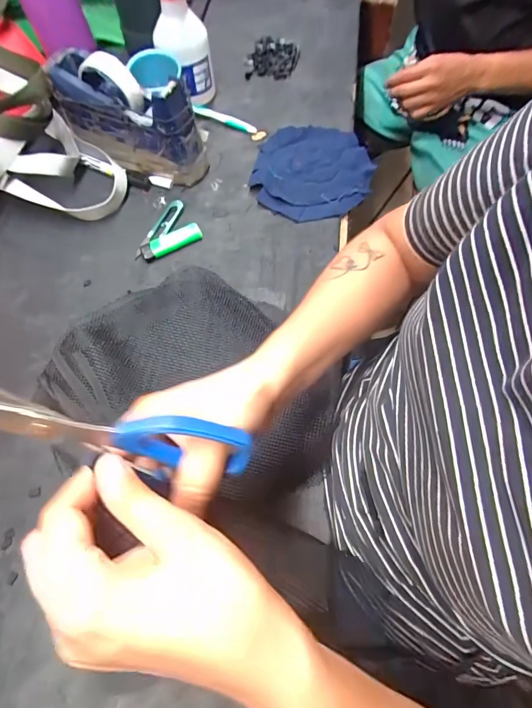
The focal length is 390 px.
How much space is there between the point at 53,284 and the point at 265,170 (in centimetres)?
32.4

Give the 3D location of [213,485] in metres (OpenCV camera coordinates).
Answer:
(-0.029, 0.073, 0.216)

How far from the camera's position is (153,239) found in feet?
1.670

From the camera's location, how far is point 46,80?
0.509 meters

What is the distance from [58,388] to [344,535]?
0.995 ft

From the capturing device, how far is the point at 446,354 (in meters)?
0.242

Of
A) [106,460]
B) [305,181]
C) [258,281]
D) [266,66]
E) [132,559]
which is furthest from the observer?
[266,66]

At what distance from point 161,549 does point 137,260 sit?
416mm

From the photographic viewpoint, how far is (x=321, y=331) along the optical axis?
295mm

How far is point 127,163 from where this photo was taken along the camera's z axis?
56.0cm

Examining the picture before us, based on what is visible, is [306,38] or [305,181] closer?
[305,181]

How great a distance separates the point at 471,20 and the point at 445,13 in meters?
0.050

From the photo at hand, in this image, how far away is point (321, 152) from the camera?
0.566 m

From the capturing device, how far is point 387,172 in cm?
137.7

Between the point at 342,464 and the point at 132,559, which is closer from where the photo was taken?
the point at 132,559

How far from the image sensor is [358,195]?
0.539 meters

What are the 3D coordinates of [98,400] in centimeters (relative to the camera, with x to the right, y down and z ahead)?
(-16.0, 4.4, 37.2)

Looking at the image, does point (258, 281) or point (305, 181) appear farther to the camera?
point (305, 181)

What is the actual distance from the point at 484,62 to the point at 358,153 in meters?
0.316

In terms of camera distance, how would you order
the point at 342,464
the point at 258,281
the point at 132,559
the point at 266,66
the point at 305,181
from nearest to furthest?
the point at 132,559 → the point at 342,464 → the point at 258,281 → the point at 305,181 → the point at 266,66

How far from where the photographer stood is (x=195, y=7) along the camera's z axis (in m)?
0.719

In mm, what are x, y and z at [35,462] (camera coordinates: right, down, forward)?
(-240, 113, 405)

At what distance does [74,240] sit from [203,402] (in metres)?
0.390
